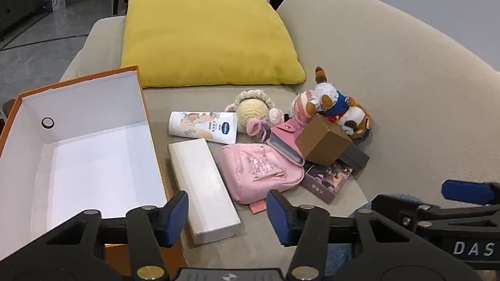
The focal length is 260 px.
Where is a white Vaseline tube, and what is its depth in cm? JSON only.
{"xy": [214, 126], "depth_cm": 34.4}
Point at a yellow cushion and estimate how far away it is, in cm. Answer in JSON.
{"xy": [191, 32], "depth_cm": 55.9}
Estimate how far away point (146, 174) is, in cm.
29.3
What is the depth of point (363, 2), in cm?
44.8
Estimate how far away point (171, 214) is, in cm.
9.9
